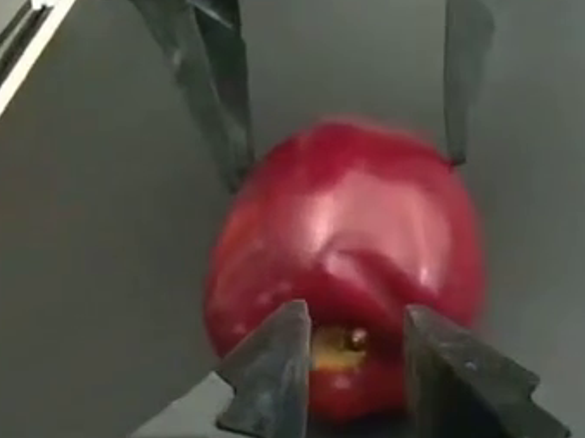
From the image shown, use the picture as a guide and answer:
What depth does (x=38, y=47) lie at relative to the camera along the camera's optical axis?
376 mm

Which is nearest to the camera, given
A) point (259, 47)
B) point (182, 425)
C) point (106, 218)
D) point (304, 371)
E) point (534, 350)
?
point (182, 425)

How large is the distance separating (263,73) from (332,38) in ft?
0.13

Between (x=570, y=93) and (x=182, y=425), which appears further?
(x=570, y=93)

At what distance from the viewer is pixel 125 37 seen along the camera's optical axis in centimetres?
34.8

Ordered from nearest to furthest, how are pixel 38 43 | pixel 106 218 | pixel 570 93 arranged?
pixel 570 93
pixel 106 218
pixel 38 43

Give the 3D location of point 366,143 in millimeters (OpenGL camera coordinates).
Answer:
(18, 18, -137)

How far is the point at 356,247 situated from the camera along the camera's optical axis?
0.384 ft

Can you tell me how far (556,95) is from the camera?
8.35 inches

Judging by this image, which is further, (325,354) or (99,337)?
(99,337)

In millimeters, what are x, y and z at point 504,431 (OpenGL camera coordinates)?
(24, -24, -62)

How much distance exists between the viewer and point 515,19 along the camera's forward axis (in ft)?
0.81

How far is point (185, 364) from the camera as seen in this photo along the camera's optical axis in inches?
7.37

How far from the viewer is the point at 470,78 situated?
0.14 metres

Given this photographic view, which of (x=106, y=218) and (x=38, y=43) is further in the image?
(x=38, y=43)

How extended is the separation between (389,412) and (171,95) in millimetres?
199

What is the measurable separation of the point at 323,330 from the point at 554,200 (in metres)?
0.11

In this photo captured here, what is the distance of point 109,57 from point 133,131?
0.08m

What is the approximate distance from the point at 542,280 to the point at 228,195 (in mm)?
124

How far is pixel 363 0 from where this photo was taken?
0.964 ft

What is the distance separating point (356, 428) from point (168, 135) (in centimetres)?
16.9

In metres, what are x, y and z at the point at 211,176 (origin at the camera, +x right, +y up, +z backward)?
(-0.034, 0.018, -0.242)

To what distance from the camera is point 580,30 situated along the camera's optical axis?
231 millimetres
